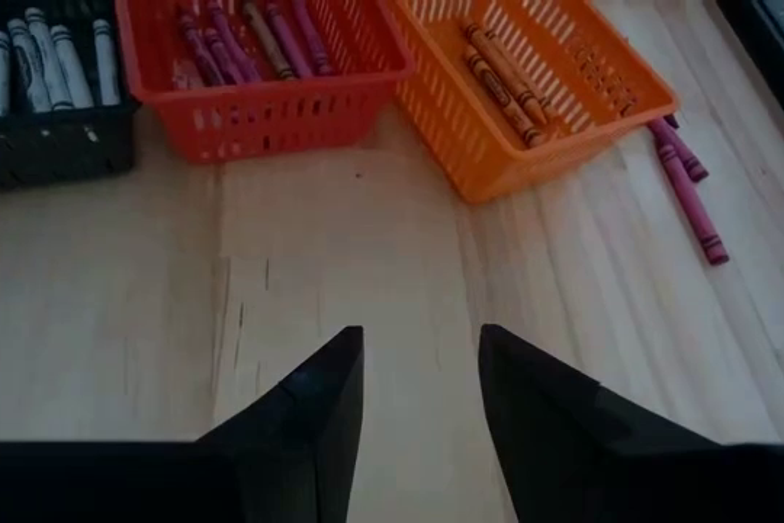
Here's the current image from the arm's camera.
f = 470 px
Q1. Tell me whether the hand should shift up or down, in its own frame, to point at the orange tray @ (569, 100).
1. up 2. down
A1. 1.

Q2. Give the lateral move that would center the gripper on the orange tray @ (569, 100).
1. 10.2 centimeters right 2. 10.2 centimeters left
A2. 1.

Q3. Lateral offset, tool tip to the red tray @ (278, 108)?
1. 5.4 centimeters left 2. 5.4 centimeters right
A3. 1.

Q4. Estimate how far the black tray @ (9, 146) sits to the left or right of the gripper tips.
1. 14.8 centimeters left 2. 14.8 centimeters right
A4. 1.

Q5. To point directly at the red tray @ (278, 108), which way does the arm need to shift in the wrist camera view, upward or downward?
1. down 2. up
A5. 2.

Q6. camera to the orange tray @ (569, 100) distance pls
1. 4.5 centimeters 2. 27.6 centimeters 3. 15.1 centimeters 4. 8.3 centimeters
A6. 2.

